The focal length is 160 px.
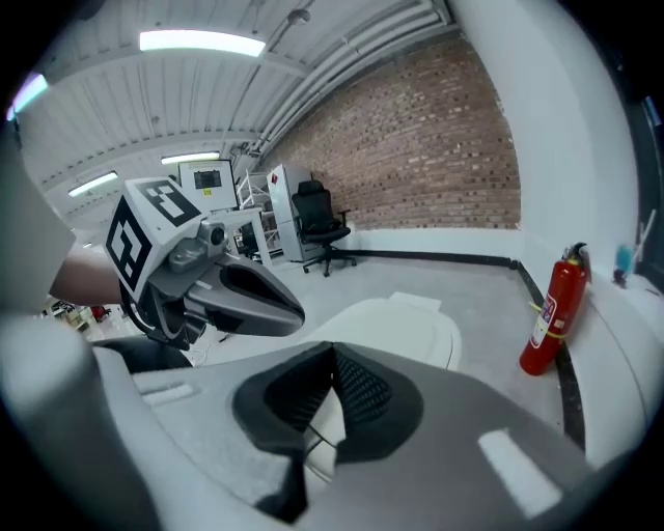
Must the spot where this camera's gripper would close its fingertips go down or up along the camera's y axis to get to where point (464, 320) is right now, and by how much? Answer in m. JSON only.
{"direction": "down", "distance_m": 0.255}

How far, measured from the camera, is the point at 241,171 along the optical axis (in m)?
3.773

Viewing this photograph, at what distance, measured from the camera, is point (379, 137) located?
1541 millimetres

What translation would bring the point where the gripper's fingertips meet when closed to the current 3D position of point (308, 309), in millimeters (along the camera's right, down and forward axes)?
(-179, 288, 1033)

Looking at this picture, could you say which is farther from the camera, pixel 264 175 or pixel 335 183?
pixel 264 175

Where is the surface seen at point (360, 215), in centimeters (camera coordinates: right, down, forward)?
(38.3, -69.6, 213.6)

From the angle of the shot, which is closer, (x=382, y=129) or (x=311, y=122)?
(x=382, y=129)

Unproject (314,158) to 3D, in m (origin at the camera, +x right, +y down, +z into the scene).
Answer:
(-0.314, -1.800, 2.339)

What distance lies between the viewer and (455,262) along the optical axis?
4.603 ft

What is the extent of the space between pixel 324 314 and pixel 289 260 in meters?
1.924

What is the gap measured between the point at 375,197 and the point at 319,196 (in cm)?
73.9

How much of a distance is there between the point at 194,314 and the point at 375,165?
7.095ft

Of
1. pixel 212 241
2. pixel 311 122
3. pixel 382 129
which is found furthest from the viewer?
pixel 311 122

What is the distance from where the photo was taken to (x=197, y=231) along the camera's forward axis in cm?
11.5

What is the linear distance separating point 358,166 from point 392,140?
56.1 cm

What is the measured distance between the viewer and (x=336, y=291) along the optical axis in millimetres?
1342

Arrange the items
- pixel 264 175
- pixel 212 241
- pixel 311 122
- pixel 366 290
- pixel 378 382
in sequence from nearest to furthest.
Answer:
pixel 378 382 → pixel 212 241 → pixel 366 290 → pixel 311 122 → pixel 264 175

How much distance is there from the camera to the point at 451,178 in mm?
1216

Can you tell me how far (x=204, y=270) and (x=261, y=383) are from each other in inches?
4.22

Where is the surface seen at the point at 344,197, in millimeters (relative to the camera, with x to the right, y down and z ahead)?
(172, -996, 2217)

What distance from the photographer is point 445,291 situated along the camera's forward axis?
98.7 cm

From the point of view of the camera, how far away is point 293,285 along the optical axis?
1657mm

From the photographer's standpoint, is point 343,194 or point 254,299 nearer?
point 254,299

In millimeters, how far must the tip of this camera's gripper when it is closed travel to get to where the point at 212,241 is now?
131

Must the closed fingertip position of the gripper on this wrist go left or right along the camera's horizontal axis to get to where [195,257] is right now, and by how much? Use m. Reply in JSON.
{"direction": "left", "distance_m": 0.107}

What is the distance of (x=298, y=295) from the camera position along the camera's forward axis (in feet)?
4.652

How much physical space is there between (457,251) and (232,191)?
2.195 metres
